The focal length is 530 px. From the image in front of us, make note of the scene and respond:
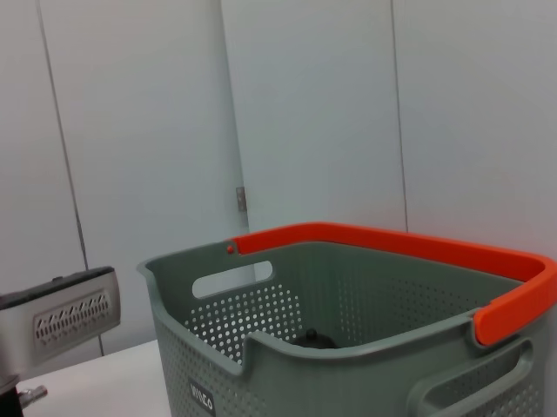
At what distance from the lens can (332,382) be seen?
304 millimetres

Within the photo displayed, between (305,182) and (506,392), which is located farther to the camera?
(305,182)

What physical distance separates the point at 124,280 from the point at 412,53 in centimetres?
54.9

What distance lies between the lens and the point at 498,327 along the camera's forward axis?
1.139ft

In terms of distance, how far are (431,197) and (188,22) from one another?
476 mm

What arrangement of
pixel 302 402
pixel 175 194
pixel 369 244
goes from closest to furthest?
pixel 302 402, pixel 369 244, pixel 175 194

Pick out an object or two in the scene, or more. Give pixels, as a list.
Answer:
- bin (347, 347)

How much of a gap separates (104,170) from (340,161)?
0.362 meters

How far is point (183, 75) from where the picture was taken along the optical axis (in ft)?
2.651

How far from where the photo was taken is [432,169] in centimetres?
53.1

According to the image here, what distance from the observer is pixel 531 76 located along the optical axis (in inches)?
16.64

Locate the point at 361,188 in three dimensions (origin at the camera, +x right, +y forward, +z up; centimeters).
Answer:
(9.3, 63.0, 2.8)

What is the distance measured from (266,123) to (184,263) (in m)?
0.266

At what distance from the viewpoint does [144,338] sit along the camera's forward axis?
0.855m

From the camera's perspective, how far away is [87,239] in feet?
2.597

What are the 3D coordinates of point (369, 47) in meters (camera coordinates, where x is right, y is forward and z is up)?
(0.093, 0.573, 0.178)

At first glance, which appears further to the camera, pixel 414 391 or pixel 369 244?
pixel 369 244

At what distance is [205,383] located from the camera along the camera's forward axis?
430mm
